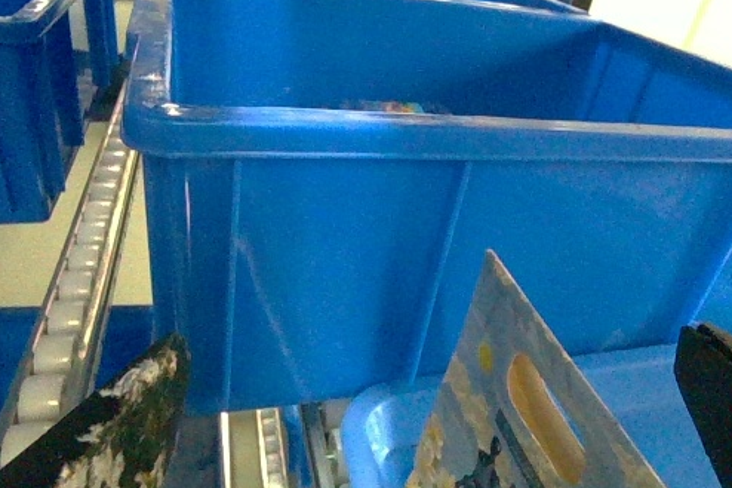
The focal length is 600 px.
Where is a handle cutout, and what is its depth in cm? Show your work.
Pixel: (543, 417)
Endpoints: (511, 365), (580, 477)
Span in the image = √((580 - 511)² + (477 - 365)²) = 132 px
Physical span ≈ 4.1 cm
Distance from the camera = focal length · physical span / span in the image = 600 · 4.1 / 132 = 18.6 cm
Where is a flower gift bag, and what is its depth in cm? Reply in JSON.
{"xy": [526, 470], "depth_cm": 18.9}
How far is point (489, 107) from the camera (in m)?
0.671
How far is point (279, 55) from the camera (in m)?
0.558
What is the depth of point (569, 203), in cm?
30.1
